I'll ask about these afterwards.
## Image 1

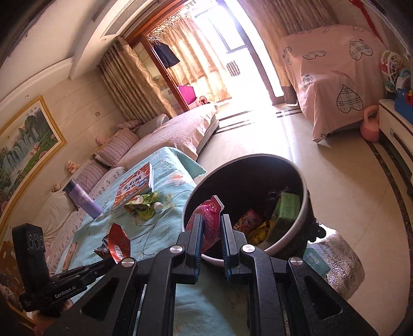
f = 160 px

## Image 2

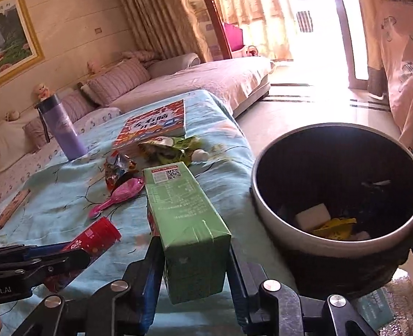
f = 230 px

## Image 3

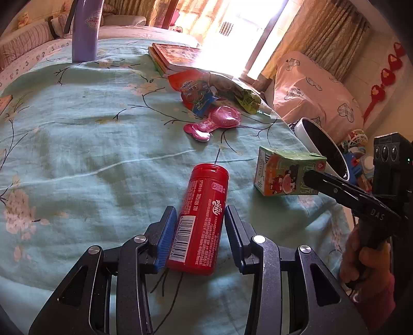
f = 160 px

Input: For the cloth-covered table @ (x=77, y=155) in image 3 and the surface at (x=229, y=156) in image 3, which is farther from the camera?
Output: surface at (x=229, y=156) in image 3
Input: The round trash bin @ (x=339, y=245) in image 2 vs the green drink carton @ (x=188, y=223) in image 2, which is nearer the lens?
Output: green drink carton
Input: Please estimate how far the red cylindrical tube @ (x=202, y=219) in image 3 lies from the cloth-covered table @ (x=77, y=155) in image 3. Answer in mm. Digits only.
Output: 132
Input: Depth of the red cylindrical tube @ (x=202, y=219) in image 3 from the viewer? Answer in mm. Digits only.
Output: 105
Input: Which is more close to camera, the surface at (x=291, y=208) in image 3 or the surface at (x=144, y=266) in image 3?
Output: surface at (x=144, y=266) in image 3
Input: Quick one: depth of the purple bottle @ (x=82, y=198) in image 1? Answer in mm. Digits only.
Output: 472
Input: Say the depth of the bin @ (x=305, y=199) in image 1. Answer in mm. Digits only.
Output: 163
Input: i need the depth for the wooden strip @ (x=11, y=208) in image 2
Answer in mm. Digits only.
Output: 444
